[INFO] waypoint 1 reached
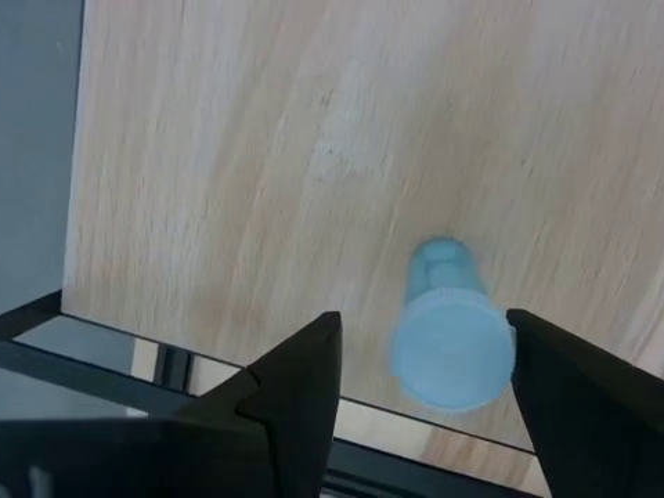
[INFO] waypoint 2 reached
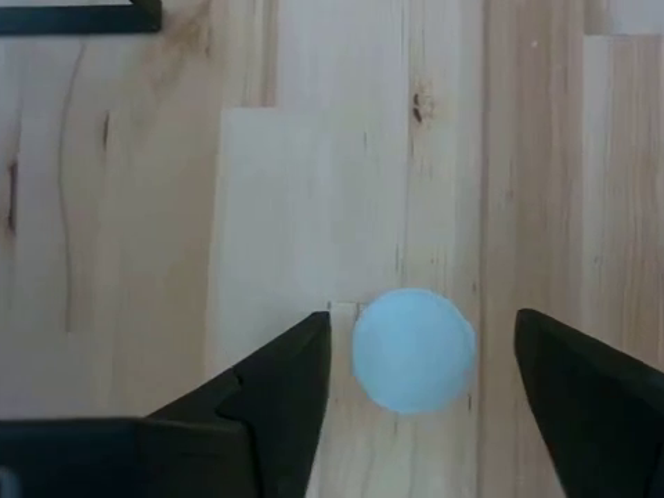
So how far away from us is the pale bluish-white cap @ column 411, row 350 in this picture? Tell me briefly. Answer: 9.4 cm, roughly.
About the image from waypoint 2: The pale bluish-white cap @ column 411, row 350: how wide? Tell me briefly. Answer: Roughly 2.6 cm.
